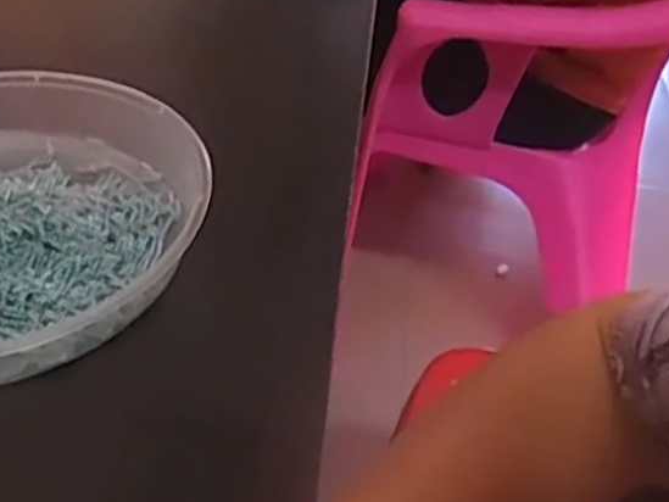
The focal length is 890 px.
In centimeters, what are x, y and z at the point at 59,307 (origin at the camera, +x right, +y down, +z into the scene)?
(-13.0, 2.6, 41.4)

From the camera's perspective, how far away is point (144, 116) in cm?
52.1

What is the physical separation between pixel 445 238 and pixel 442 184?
0.127m

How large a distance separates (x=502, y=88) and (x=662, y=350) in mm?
798

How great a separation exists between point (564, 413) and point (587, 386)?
15 mm

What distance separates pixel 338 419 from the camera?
4.301 ft

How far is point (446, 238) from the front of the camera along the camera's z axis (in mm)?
1740

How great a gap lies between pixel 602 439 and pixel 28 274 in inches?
10.79

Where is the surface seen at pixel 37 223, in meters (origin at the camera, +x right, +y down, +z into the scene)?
(-0.152, -0.014, 0.449)

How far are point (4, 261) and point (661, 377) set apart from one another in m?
0.304

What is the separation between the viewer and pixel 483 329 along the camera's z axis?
4.631 ft

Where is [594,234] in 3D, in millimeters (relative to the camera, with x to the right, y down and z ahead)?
(368, -25, 1289)

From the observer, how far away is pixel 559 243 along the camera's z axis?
1.309m

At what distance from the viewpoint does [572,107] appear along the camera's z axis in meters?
1.287

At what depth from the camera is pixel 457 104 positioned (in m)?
1.118

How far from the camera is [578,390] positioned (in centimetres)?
33.2

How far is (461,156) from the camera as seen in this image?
3.943 feet
